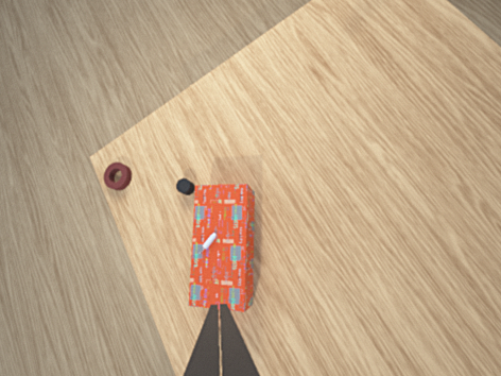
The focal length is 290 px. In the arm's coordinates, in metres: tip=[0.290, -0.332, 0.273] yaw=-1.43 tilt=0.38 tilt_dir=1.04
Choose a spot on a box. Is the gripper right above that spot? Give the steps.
Box: pixel (228, 249)
Going straight down, the gripper lands at: (278, 274)
Error right in the image ~ -0.070 m
Error up in the image ~ 0.046 m
Image right, in the arm's axes = (cos(yaw), sin(yaw)) = (cos(-1.43), sin(-1.43)) = (0.140, -0.990)
Image up, in the arm's axes = (-sin(yaw), cos(yaw)) = (0.990, 0.140)
Move = error right * image right + error up * image up = -0.070 * (0.140, -0.990) + 0.046 * (0.990, 0.140) = (0.036, 0.076) m
Goal = tip + move = (0.290, -0.332) + (0.036, 0.076) = (0.326, -0.256) m
Length of the move = sqrt(0.036**2 + 0.076**2) = 0.084 m
Lined up (within 0.02 m)? 0.084 >= 0.02, so no
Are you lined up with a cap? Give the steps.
Cap: pixel (185, 186)
Going straight down, the gripper lands at: (278, 274)
Error right in the image ~ -0.165 m
Error up in the image ~ 0.171 m
Image right, in the arm's axes = (cos(yaw), sin(yaw)) = (cos(-1.43), sin(-1.43)) = (0.140, -0.990)
Image up, in the arm's axes = (-sin(yaw), cos(yaw)) = (0.990, 0.140)
Move = error right * image right + error up * image up = -0.165 * (0.140, -0.990) + 0.171 * (0.990, 0.140) = (0.146, 0.187) m
Goal = tip + move = (0.290, -0.332) + (0.146, 0.187) = (0.436, -0.145) m
Length of the move = sqrt(0.146**2 + 0.187**2) = 0.237 m
Lined up (within 0.02 m)? 0.237 >= 0.02, so no
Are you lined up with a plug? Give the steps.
Plug: pixel (208, 242)
Going straight down, the gripper lands at: (278, 274)
Error right in the image ~ -0.102 m
Error up in the image ~ 0.058 m
Image right, in the arm's axes = (cos(yaw), sin(yaw)) = (cos(-1.43), sin(-1.43)) = (0.140, -0.990)
Image up, in the arm's axes = (-sin(yaw), cos(yaw)) = (0.990, 0.140)
Move = error right * image right + error up * image up = -0.102 * (0.140, -0.990) + 0.058 * (0.990, 0.140) = (0.043, 0.109) m
Goal = tip + move = (0.290, -0.332) + (0.043, 0.109) = (0.333, -0.223) m
Length of the move = sqrt(0.043**2 + 0.109**2) = 0.117 m
Lined up (within 0.02 m)? 0.117 >= 0.02, so no
